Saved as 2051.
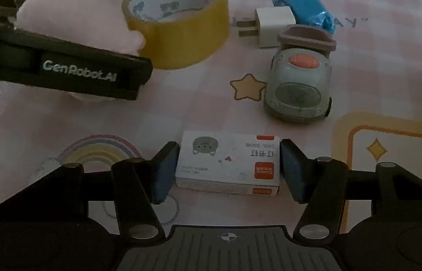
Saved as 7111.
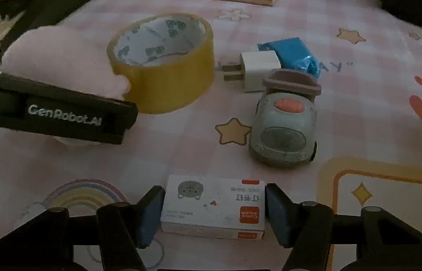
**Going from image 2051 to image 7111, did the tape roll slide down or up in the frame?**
down

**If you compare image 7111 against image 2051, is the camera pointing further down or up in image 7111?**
up

